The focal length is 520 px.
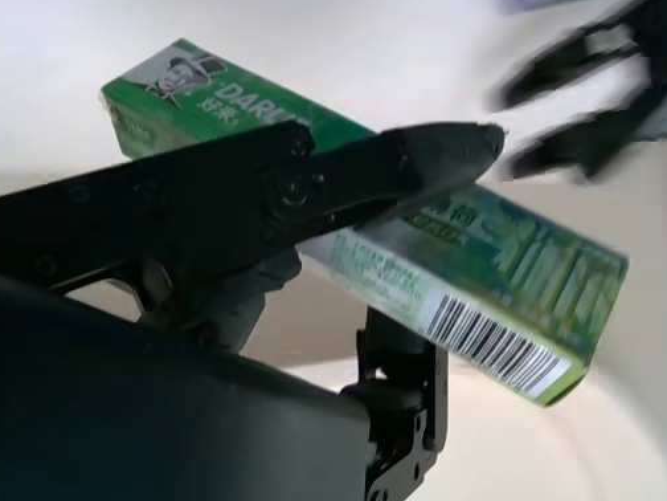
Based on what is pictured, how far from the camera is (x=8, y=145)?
1.631 feet

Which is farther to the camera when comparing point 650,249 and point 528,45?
point 650,249

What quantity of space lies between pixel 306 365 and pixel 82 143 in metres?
0.382

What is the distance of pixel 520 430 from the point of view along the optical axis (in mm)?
855

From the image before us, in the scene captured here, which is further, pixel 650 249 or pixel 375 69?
pixel 650 249

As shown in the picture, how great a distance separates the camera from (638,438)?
0.909 m

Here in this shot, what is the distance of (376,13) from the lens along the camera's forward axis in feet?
1.186

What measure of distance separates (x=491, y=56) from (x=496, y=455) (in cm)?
66.0

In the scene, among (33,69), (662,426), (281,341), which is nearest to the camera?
(33,69)

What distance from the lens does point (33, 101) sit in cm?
43.0

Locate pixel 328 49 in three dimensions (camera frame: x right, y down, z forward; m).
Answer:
(-0.004, -0.151, 0.398)

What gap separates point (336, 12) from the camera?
35.5 cm

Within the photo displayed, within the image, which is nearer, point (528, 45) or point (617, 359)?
point (528, 45)

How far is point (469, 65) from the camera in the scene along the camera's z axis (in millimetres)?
440

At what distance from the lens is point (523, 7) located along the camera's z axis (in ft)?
1.206

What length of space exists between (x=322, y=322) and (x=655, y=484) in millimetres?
732

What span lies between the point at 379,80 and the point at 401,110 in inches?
2.78

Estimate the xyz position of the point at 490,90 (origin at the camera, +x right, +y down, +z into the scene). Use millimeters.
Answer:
(145, -148, 487)

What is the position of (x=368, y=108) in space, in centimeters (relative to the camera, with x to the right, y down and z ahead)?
(3.4, -13.6, 50.4)

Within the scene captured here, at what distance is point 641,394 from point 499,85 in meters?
0.786

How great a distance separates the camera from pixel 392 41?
1.302 feet

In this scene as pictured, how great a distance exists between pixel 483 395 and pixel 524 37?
58.4cm

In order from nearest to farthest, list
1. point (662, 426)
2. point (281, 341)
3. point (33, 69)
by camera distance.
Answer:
point (33, 69) → point (281, 341) → point (662, 426)
